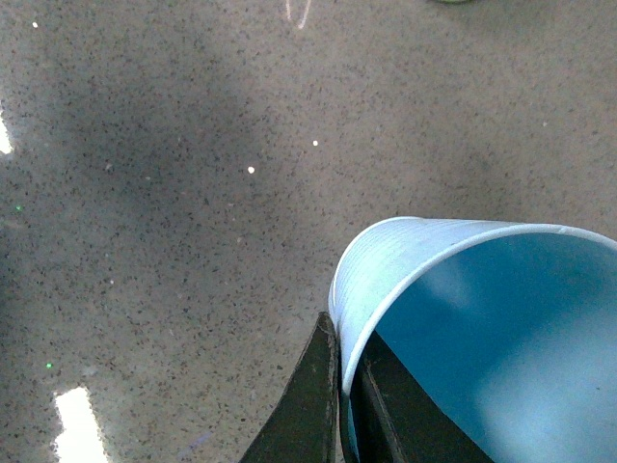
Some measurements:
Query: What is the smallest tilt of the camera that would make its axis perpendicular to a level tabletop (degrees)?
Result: 16 degrees
